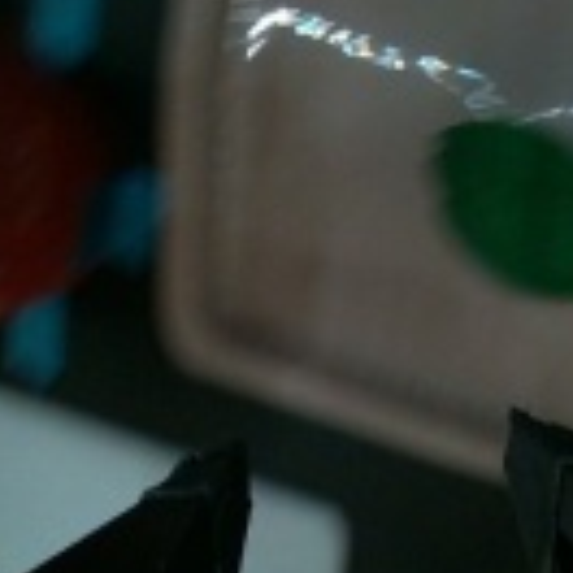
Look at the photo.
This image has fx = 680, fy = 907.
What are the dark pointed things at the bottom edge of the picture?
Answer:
They look like the tips of the gripper's black fingers.
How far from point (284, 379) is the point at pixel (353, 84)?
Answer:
3.7 inches.
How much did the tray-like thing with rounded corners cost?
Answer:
I can't tell its price from the photo.
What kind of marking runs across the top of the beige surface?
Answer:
A bright, broken line of shiny glints
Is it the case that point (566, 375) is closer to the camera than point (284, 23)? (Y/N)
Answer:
Y.
